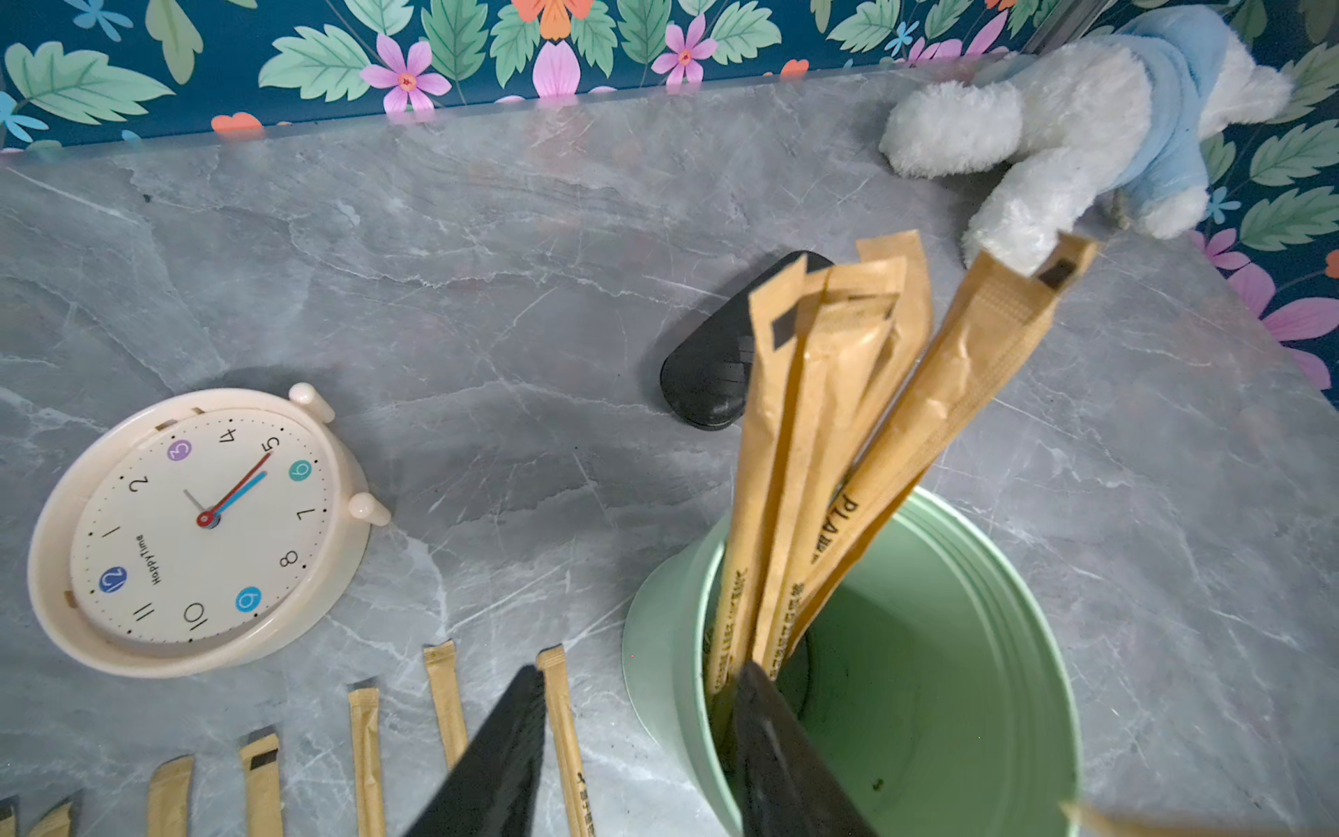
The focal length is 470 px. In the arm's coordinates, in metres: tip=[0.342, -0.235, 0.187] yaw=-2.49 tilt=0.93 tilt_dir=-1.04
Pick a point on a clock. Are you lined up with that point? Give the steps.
Clock: pixel (206, 521)
Where the gripper would land if lowered straight down: (600, 673)
Error right in the image ≈ -0.190 m
Error up in the image ≈ 0.062 m
Image right, in the arm's axes = (cos(yaw), sin(yaw)) = (cos(-2.49), sin(-2.49)) = (-0.795, -0.606)
Image up, in the arm's axes = (-sin(yaw), cos(yaw)) = (0.606, -0.795)
Move = error right × image right + error up × image up = -0.190 × (-0.795, -0.606) + 0.062 × (0.606, -0.795) = (0.189, 0.066) m
New position = tip + move = (0.342, -0.235) + (0.189, 0.066) = (0.531, -0.169) m
Length of the move = √(0.189² + 0.066²) = 0.200 m
Lined up (within 0.02 m)? 0.200 ≥ 0.02, so no
